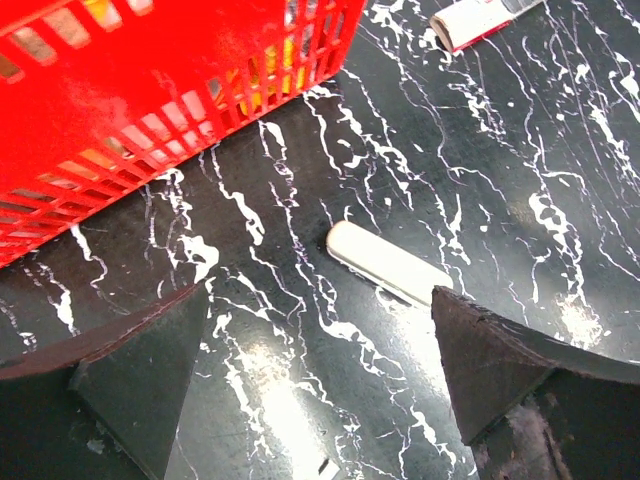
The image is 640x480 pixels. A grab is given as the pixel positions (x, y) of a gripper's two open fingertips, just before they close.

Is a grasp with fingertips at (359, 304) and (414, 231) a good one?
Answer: Yes

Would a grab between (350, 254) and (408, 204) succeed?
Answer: No

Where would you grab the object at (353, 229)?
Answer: [[365, 289], [394, 238]]

